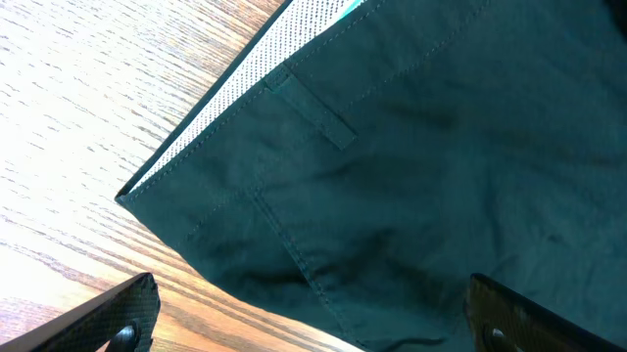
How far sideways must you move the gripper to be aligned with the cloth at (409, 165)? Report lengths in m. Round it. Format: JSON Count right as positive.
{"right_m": 0.05}
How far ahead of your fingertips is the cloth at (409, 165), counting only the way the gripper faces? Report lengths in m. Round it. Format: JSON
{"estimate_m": 0.09}
